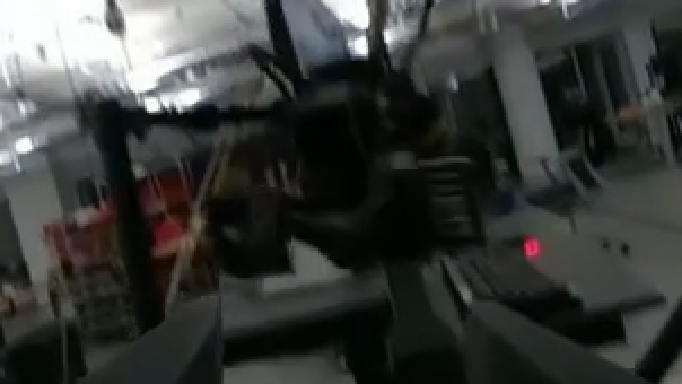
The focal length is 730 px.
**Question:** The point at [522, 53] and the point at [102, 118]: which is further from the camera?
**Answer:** The point at [522, 53].

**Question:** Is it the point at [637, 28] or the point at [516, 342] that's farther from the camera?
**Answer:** The point at [637, 28].

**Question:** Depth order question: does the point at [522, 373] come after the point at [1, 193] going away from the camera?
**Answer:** No.

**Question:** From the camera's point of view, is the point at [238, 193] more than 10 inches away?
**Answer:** Yes.

